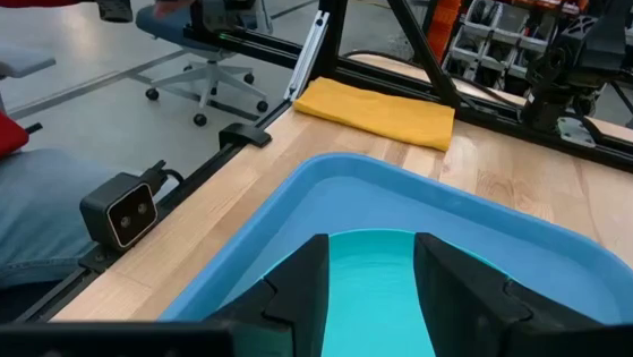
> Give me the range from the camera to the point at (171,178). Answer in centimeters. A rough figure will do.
38
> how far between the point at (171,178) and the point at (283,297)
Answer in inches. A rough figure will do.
13
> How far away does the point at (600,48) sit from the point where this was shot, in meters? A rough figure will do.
0.45
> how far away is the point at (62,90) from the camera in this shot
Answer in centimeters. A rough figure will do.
211
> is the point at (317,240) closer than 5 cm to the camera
No.
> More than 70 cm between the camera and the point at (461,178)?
No.
